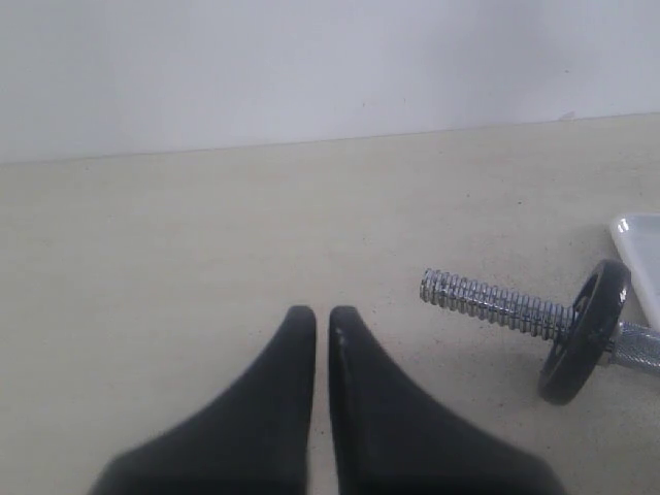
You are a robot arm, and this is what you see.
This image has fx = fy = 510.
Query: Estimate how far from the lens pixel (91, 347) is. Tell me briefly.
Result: From where the picture was taken, pixel (91, 347) is about 38.0 centimeters away.
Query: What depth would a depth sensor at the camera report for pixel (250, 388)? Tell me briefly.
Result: The estimated depth of pixel (250, 388) from the camera is 8.2 centimeters.
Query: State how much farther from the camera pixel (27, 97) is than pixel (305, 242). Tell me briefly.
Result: With pixel (305, 242) set to zero depth, pixel (27, 97) sits at 9.4 centimeters.
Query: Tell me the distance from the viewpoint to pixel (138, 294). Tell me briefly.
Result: In camera coordinates, pixel (138, 294) has a depth of 42.8 centimeters.
